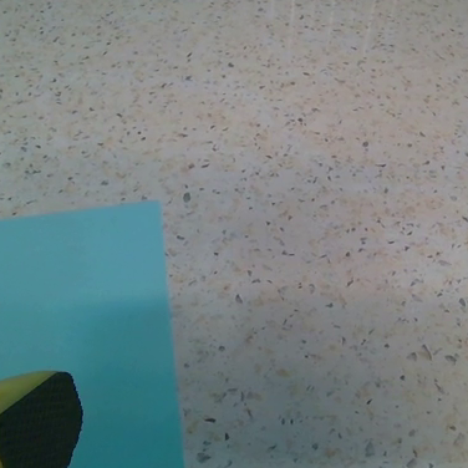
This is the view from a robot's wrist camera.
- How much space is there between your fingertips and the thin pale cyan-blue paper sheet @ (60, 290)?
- 131 mm.
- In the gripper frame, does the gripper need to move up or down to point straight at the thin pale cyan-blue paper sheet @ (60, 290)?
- Down.
